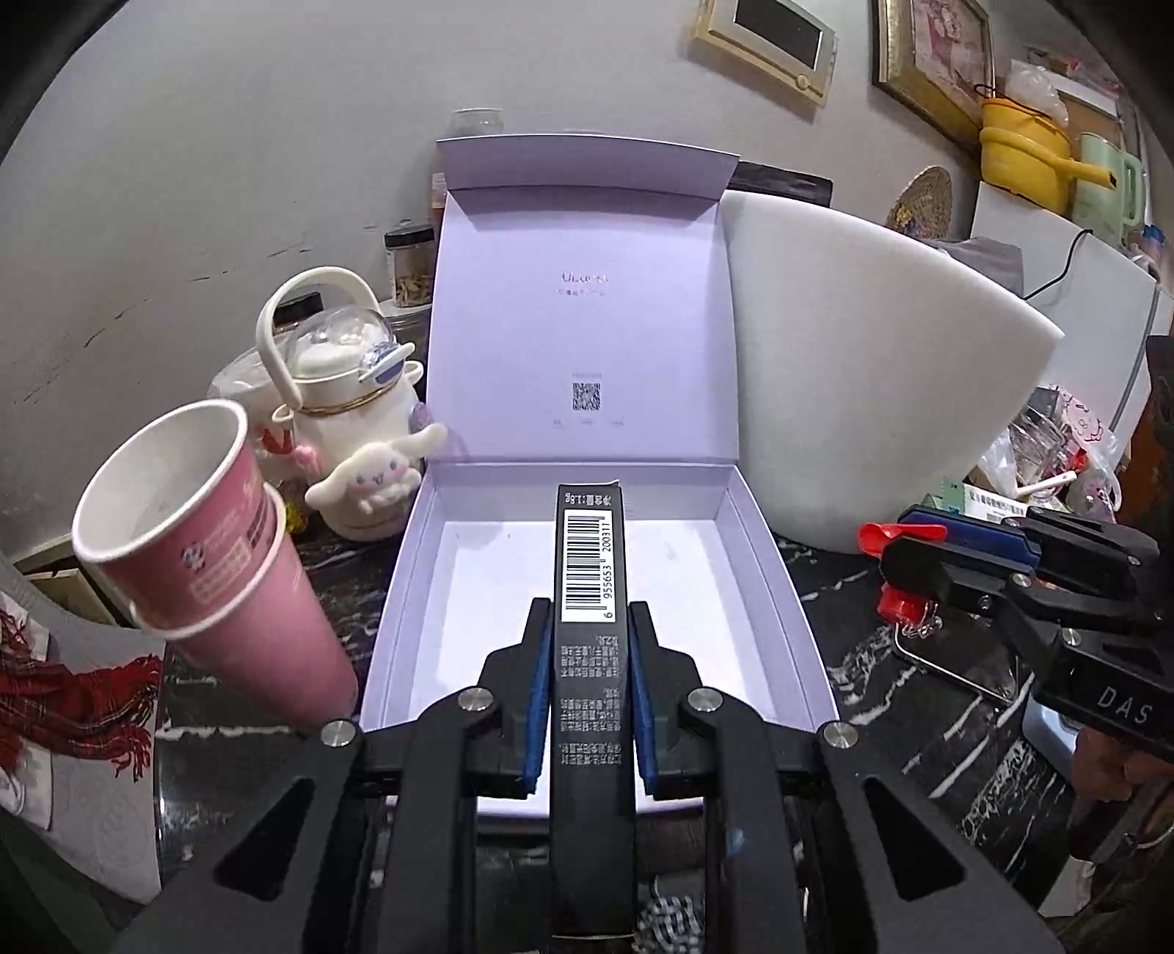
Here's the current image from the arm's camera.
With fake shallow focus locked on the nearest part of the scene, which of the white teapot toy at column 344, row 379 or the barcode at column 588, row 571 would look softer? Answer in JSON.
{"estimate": "the white teapot toy"}

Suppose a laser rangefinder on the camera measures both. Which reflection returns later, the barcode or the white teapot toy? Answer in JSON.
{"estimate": "the white teapot toy"}

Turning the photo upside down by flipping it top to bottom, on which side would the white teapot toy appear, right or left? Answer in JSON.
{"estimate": "left"}

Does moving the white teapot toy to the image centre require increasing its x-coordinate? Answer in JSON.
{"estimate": "yes"}

